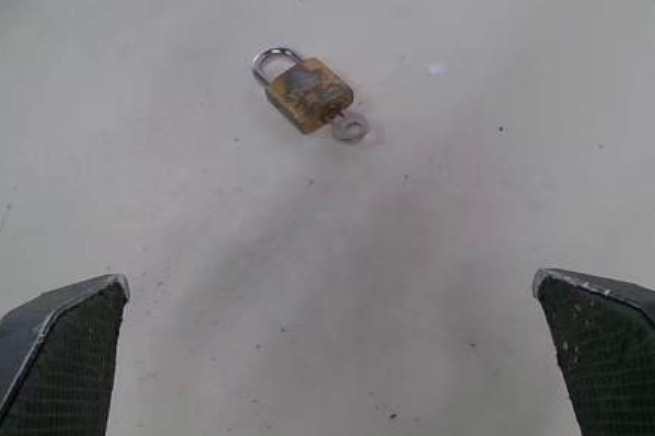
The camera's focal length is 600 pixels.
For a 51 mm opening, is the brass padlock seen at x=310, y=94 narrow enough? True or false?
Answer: true
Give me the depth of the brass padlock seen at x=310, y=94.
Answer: 7.7 in
